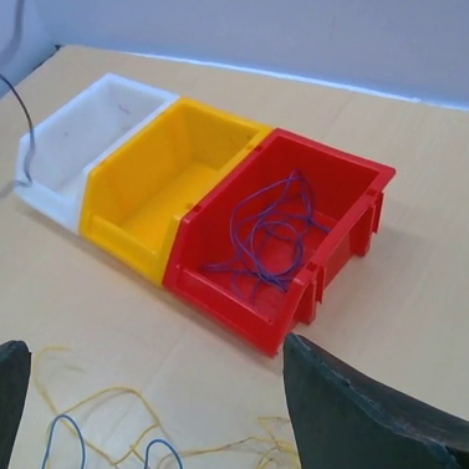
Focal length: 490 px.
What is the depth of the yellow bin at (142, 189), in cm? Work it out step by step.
Actual span ≈ 18.3 cm
Opposite edges: (108, 251), (212, 107)
Span in the image = √((212 − 108)² + (251 − 107)²) = 178 px
Distance from the camera = focal length × actual span ÷ span in the image = 490 × 18.3 ÷ 178 = 50.4 cm
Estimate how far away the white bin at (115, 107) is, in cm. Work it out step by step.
Actual span ≈ 18.5 cm
Opposite edges: (35, 208), (129, 80)
Span in the image = √((129 − 35)² + (208 − 80)²) = 159 px
Distance from the camera = focal length × actual span ÷ span in the image = 490 × 18.5 ÷ 159 = 57.0 cm
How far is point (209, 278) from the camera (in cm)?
46.7
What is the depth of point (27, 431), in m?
0.418
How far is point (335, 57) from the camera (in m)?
0.594
